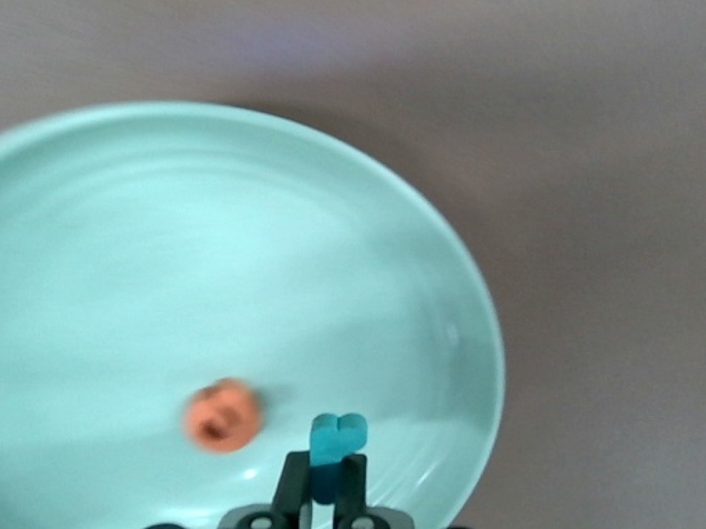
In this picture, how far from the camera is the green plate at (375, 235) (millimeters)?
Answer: That's 174 millimeters.
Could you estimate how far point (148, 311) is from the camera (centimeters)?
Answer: It's about 17.6 centimeters away.
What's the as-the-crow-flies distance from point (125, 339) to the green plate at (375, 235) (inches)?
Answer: Straight line: 3.5 inches.
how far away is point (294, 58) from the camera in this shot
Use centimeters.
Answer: 16.3 centimeters or so.
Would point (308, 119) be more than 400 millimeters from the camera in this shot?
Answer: No
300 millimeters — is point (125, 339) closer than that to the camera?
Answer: Yes
